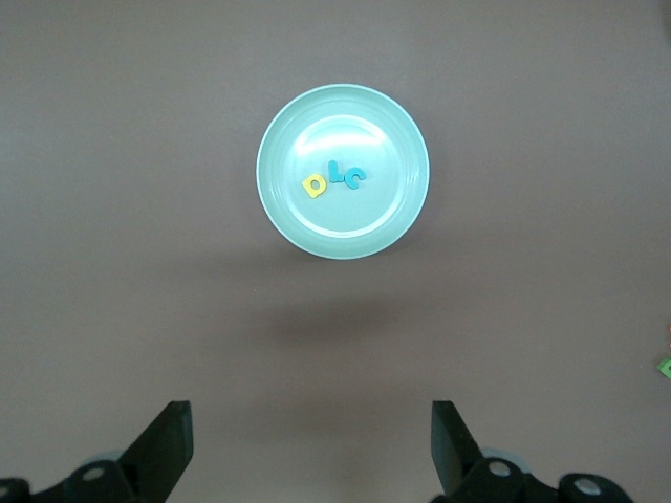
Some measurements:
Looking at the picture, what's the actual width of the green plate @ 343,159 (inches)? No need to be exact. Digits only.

8

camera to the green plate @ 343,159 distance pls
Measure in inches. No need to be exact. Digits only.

19

